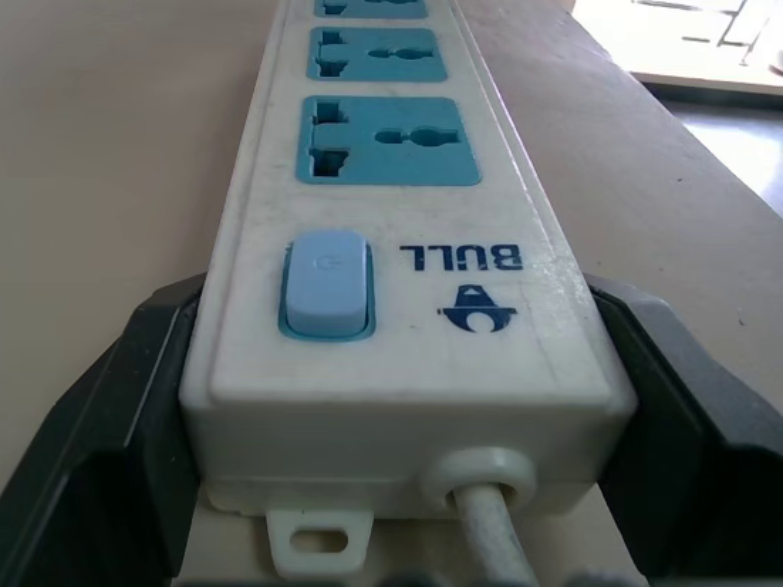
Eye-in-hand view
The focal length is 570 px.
Edge to edge, the blue switch at column 326, row 284 spans 0.4 in.
